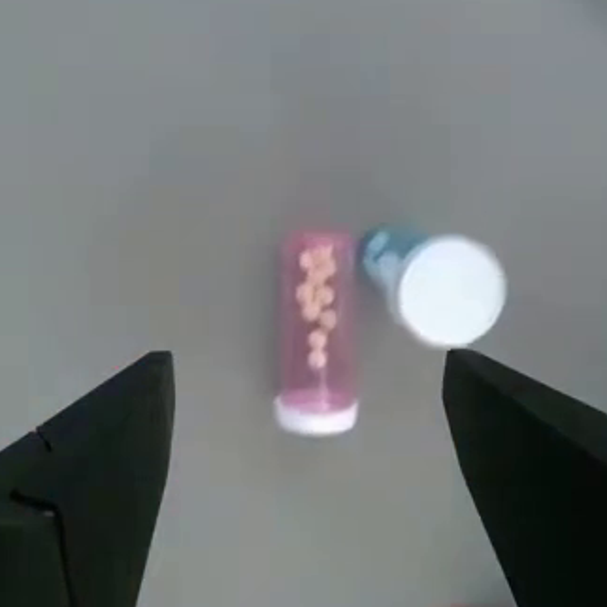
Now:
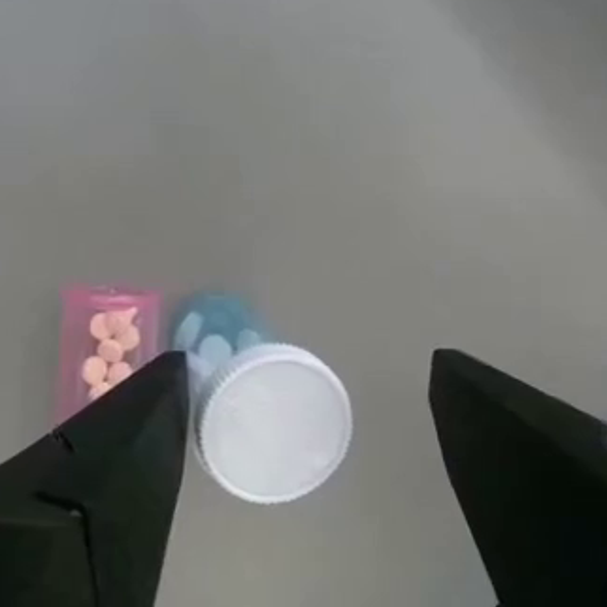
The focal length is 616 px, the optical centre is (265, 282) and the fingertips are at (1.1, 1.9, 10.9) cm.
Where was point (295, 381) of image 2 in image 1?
[461, 255]
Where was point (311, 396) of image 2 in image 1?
[475, 264]
